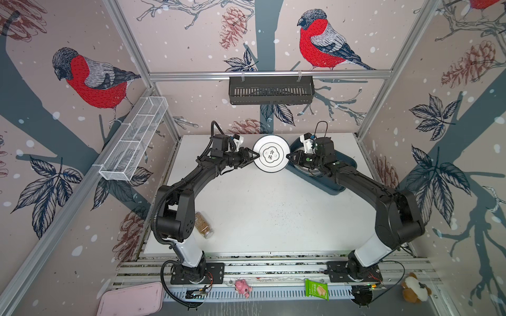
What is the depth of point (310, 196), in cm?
95.6
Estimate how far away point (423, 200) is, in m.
0.782
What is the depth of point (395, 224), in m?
0.456
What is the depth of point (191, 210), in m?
0.501
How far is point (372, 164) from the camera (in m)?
1.144
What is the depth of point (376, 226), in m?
0.498
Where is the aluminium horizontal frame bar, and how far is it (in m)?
(240, 76), 0.914 m
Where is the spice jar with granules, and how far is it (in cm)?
(202, 225), 82.3 cm
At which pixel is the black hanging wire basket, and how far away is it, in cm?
(243, 90), 95.4 cm
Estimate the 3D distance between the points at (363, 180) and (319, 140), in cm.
21.4
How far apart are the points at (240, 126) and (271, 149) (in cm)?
40.0
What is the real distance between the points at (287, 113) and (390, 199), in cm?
79.3
